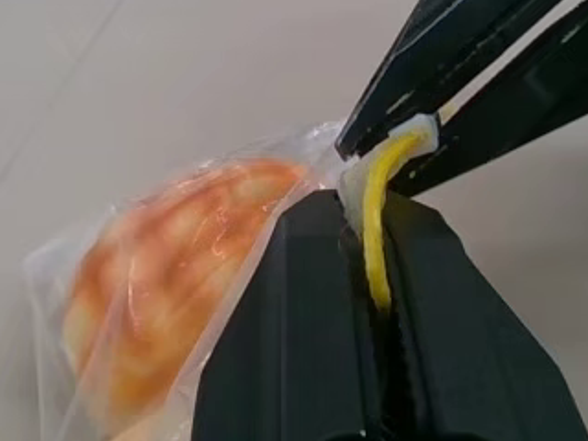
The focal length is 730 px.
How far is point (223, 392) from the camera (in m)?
0.06
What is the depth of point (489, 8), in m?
0.12
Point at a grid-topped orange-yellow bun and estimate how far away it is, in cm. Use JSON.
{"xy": [157, 274], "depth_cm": 18.9}
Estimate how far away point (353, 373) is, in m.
0.06
